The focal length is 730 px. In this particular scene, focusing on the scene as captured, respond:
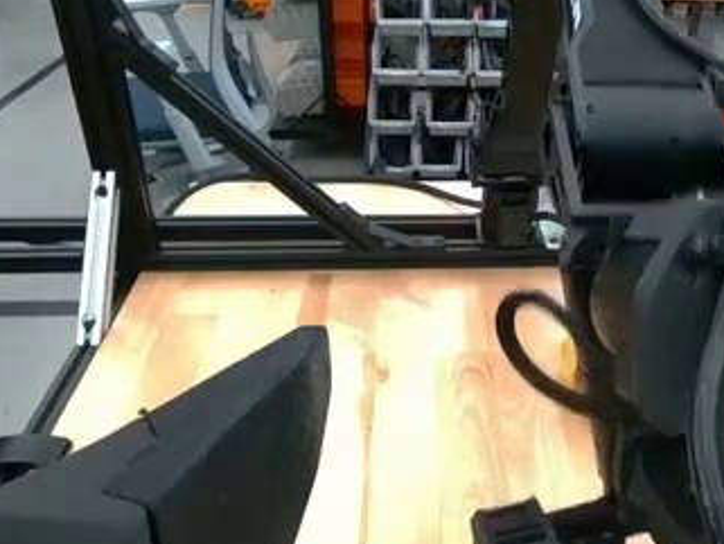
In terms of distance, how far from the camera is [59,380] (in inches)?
23.95

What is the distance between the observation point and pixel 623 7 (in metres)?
0.314

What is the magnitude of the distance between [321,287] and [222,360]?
120mm

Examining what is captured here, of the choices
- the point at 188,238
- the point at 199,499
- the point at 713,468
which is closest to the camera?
the point at 199,499

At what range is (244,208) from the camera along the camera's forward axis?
0.805 meters

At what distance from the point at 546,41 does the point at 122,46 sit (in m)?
0.340

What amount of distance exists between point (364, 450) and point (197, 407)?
46.2 cm

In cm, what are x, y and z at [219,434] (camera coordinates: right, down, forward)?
(-1.3, 1.6, 7.4)

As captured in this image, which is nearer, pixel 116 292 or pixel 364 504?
pixel 364 504

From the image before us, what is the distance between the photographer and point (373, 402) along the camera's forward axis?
0.566 metres

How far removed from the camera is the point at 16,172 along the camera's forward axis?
2.788 metres

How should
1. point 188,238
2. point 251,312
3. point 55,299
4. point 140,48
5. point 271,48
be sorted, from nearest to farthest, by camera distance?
1. point 140,48
2. point 251,312
3. point 188,238
4. point 55,299
5. point 271,48

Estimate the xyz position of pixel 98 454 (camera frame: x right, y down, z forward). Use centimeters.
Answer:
(-2.4, 1.7, 7.1)

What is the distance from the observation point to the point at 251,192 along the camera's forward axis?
0.838 m

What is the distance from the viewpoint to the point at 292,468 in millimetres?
92

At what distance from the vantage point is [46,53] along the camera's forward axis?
3.932 metres

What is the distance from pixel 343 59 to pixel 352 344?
201.5cm

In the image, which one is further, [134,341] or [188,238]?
[188,238]

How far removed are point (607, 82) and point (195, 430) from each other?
10.60 inches

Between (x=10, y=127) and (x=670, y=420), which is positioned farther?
(x=10, y=127)

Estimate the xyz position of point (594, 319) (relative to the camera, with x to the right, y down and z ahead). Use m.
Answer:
(0.091, 0.019, 0.278)

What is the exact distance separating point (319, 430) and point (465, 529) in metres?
0.397

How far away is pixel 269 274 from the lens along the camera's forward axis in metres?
0.721
